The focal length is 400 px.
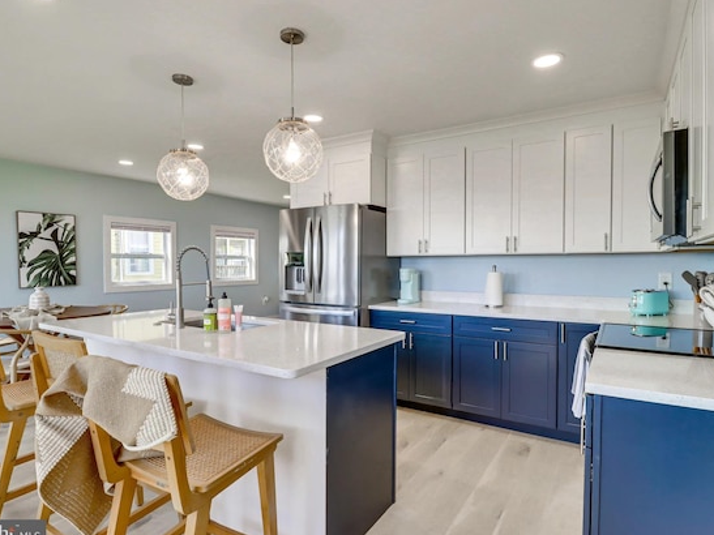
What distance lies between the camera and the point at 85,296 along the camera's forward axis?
17.1 feet

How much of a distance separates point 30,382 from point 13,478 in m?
0.65

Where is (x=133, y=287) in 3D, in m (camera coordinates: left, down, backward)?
(3.09, 0.28, -5.69)

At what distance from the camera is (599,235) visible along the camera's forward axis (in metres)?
2.96

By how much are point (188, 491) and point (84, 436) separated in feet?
1.50

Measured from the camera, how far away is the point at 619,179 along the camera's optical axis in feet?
9.44

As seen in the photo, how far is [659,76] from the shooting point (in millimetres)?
2460

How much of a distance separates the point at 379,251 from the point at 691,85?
2580 millimetres

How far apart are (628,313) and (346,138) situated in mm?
2784

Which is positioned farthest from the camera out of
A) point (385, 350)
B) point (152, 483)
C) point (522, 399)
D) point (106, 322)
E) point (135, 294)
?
point (135, 294)

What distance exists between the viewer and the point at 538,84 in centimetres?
264

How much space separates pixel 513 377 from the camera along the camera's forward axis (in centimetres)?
295

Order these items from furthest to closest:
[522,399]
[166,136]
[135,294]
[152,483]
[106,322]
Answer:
[135,294] > [166,136] > [522,399] > [106,322] > [152,483]

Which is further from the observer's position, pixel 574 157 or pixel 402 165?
pixel 402 165

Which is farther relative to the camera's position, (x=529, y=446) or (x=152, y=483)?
(x=529, y=446)

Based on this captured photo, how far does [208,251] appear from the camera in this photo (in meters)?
6.77

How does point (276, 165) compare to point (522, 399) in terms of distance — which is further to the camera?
point (522, 399)

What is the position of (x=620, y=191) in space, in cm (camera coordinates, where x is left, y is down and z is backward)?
(-195, -56, -287)

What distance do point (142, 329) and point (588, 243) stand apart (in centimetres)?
308

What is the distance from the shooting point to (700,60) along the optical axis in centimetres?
139

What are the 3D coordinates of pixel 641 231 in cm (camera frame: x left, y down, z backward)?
(-206, -26, -281)

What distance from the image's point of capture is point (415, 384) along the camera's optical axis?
3368 millimetres

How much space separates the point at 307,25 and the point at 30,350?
3497 millimetres
